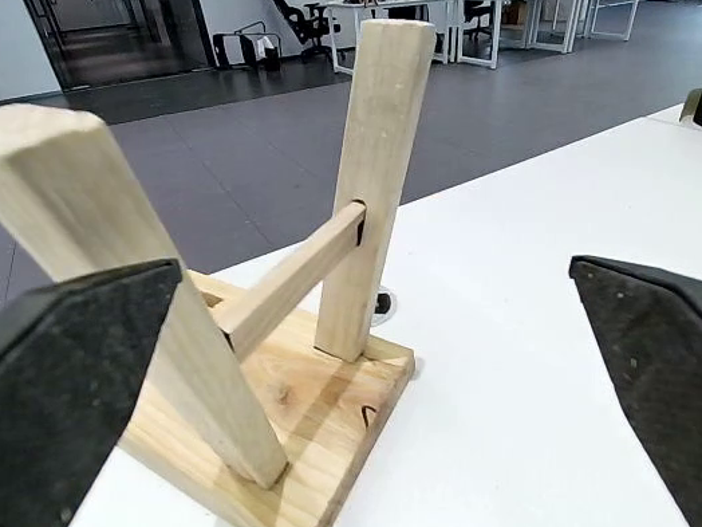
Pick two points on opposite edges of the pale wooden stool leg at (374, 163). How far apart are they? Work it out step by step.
Actual size ≈ 21.4 cm
Edges: (339, 357), (400, 22)
Size in the image = √((400 − 339)² + (357 − 22)²) = 341 px
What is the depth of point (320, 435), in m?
0.251
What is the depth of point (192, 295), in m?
0.138
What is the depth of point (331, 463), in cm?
23.7
